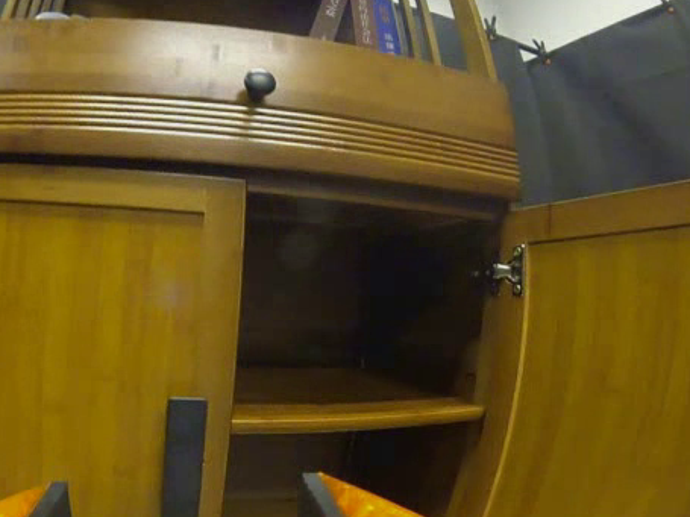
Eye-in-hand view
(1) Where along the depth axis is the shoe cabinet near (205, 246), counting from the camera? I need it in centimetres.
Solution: 36.6 centimetres.
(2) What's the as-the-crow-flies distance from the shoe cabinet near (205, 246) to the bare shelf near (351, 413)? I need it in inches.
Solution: Around 8.6 inches.
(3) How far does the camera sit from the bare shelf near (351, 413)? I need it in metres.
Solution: 0.432 metres from the camera.
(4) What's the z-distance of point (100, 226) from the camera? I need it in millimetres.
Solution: About 334 millimetres.
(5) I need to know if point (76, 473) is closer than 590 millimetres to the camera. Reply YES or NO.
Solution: YES
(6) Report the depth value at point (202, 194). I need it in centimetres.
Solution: About 36.5 centimetres from the camera.
